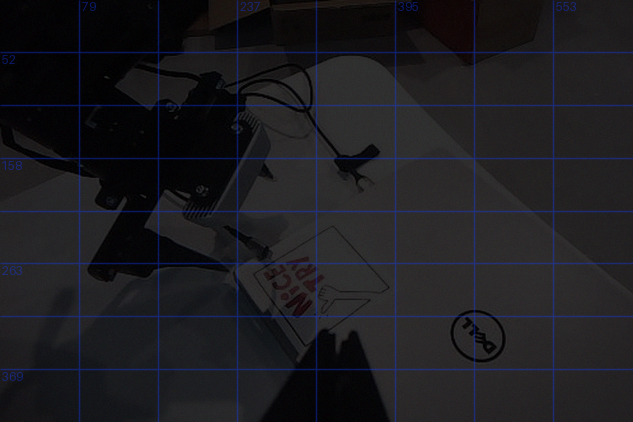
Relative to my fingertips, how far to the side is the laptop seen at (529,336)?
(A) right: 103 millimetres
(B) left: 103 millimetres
A
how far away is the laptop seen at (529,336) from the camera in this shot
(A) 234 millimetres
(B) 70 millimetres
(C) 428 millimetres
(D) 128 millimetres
C
